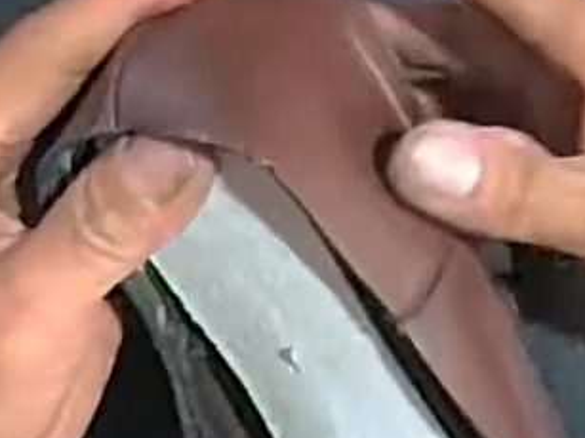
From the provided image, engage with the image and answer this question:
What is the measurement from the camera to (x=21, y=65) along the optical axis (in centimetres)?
30.6

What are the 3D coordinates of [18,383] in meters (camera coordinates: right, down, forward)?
(-0.065, 0.040, 0.299)

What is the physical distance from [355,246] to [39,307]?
77 mm

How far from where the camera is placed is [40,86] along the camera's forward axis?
0.306 meters

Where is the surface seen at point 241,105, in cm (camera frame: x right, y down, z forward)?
(-1.1, -2.6, 28.8)

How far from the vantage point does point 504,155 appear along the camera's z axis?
0.939 feet

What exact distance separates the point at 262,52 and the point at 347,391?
94mm

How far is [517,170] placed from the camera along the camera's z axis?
28.6 cm

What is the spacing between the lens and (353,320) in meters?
0.304

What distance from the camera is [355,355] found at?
0.312m

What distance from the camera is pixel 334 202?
0.921 ft

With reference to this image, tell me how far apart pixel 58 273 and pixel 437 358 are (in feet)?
0.305

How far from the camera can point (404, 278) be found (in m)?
0.288

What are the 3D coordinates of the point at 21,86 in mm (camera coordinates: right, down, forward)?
(-64, -32, 306)

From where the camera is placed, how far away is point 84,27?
306 mm
